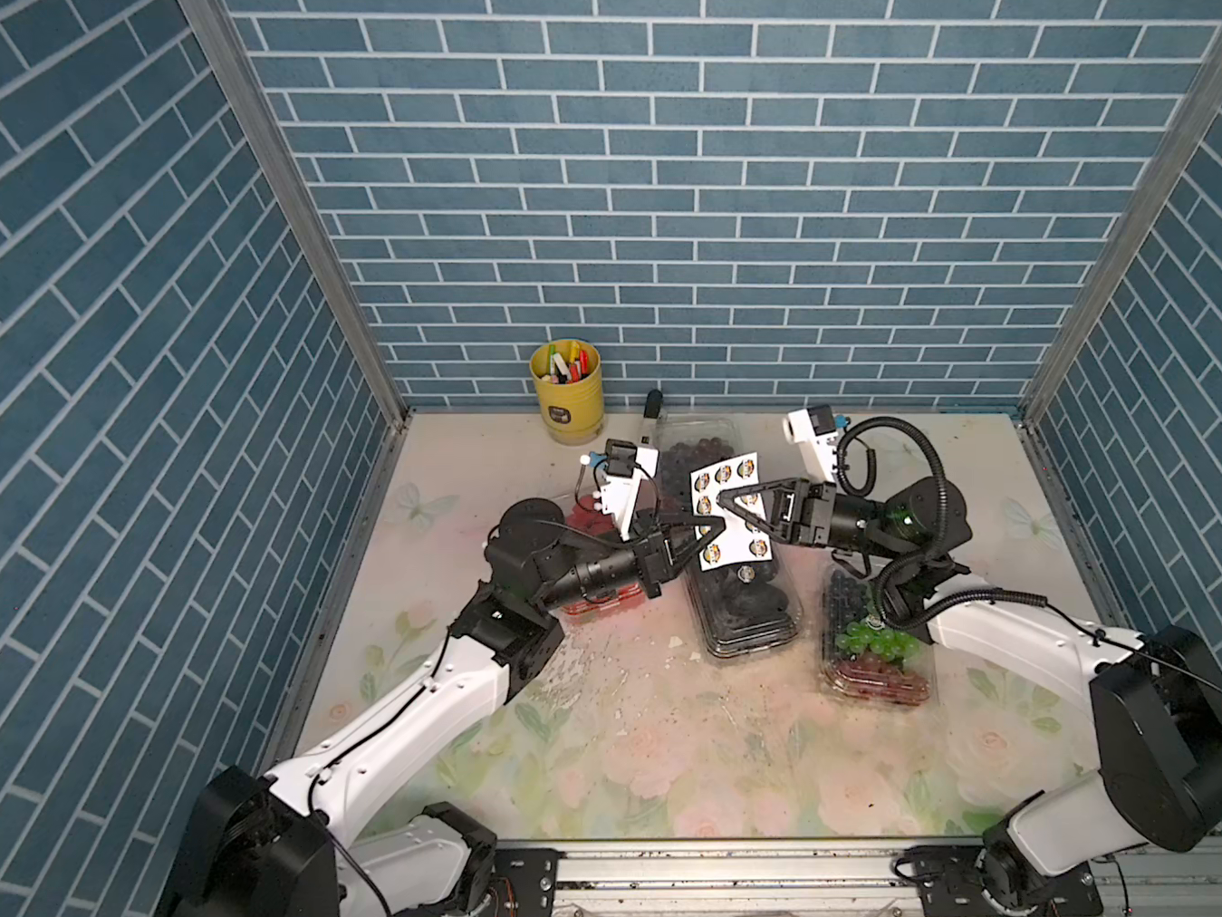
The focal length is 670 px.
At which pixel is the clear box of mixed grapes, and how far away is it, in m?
(861, 657), 0.877 m
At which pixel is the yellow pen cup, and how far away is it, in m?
(567, 372), 1.104 m
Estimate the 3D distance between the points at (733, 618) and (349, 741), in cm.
50.3
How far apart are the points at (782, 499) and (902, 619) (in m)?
0.17
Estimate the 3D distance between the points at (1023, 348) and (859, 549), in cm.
70.9
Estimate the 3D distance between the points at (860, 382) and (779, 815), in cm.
74.9
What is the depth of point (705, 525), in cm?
67.2
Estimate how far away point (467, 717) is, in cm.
53.7
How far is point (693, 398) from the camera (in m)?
1.26
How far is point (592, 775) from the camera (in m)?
0.83
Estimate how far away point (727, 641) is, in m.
0.85
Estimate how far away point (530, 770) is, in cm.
83.8
